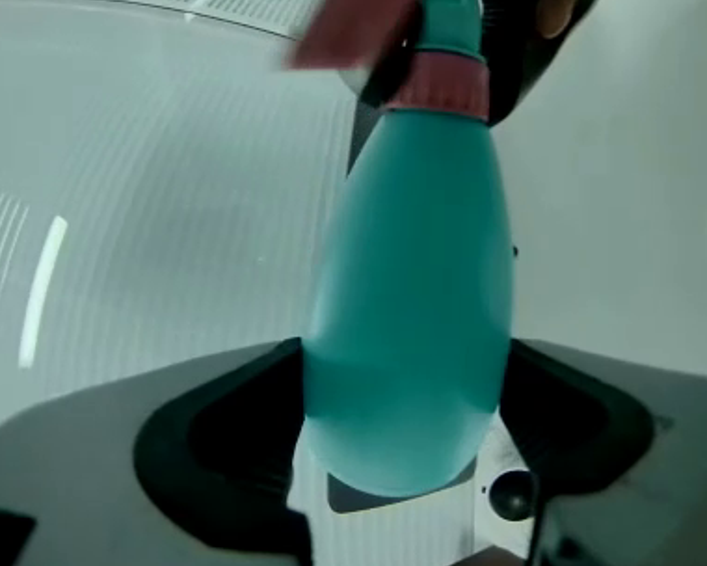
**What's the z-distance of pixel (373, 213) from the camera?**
From the lens, pixel (373, 213) is about 6.7 cm away.

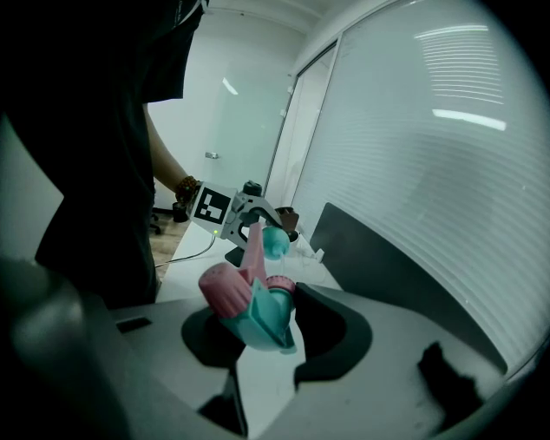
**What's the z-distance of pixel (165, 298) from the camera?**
From the lens, pixel (165, 298) is about 24.7 cm away.

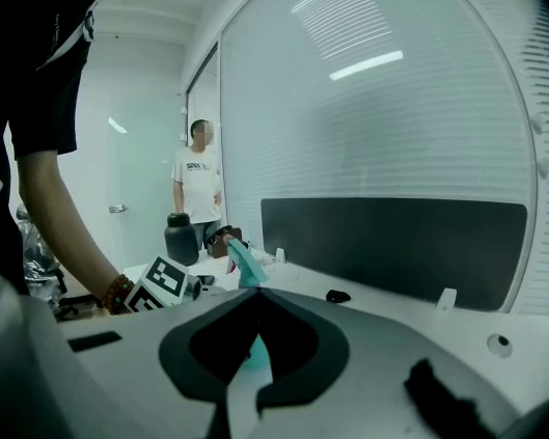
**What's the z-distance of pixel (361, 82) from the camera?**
From the lens, pixel (361, 82) is about 33.7 cm away.

